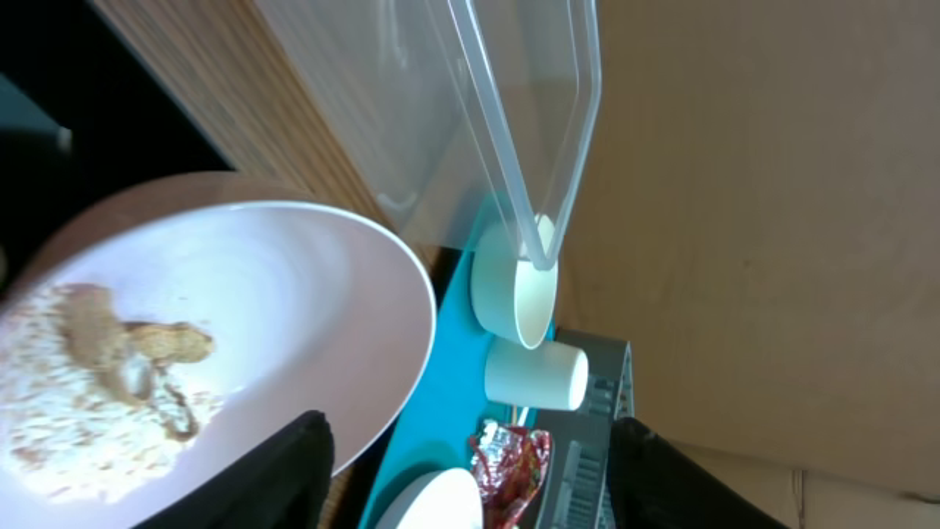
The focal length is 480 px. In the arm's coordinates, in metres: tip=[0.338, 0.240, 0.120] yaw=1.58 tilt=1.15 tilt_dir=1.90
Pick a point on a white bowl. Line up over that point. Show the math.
White bowl: pixel (282, 272)
Going straight down, the gripper lands at: (110, 341)
Offset right in the image ~ 0.053 m
Offset up in the image ~ 0.015 m
Image right, in the arm's axes = (cos(yaw), sin(yaw)) = (cos(1.58), sin(1.58)) = (-0.009, 1.000)
Image up, in the arm's axes = (-sin(yaw), cos(yaw)) = (-1.000, -0.009)
Move = offset right * image right + offset up * image up = 0.053 * (-0.009, 1.000) + 0.015 * (-1.000, -0.009) = (-0.015, 0.053) m
New position = tip + move = (0.338, 0.240) + (-0.015, 0.053) = (0.323, 0.293) m
Distance to move = sqrt((-0.015)**2 + 0.053**2) = 0.055 m
Lined up before the move (within 0.02 m)? 0.055 >= 0.02, so no
